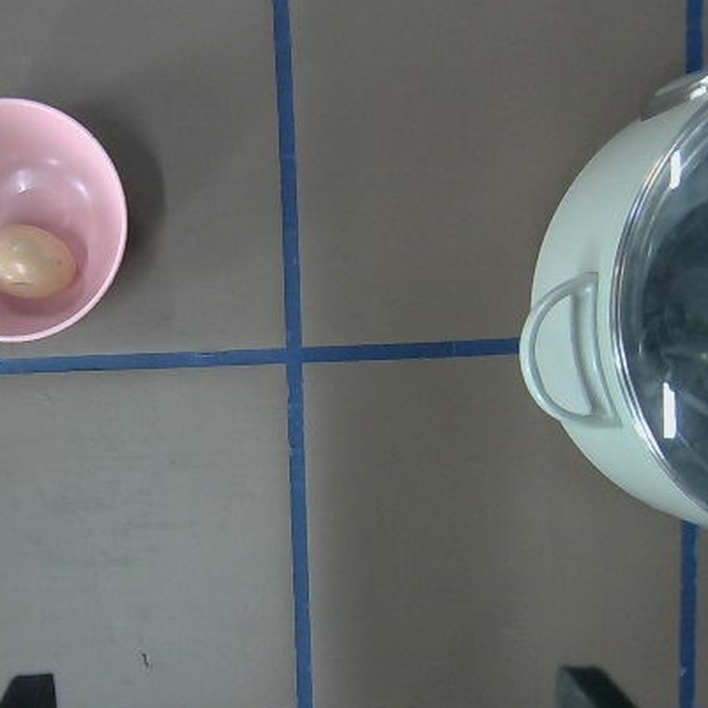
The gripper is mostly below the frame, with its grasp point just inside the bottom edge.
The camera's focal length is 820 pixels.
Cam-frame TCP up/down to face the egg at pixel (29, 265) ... up
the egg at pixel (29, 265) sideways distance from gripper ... left 13.3 cm
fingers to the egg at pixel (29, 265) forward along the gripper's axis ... 32.6 cm
